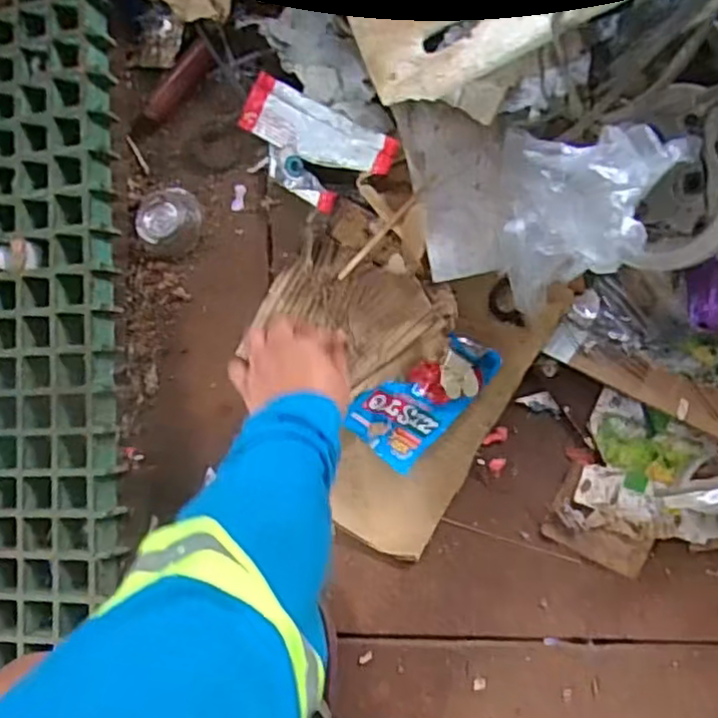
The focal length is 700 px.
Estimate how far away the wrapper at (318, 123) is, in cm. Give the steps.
Edges: (246, 98), (389, 170)
True size ≈ 15.2 cm
Apparent size = √((389 − 246)² + (170 − 98)²) = 160 px
Distance = focal length × true size ÷ apparent size = 700 × 15.2 ÷ 160 = 66.5 cm
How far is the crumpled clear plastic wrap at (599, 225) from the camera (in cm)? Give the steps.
Edges: (502, 158), (696, 157)
True size ≈ 15.0 cm
Apparent size = √((696 − 502)² + (158 − 157)²) = 194 px
Distance = focal length × true size ÷ apparent size = 700 × 15.0 ÷ 194 = 54.1 cm
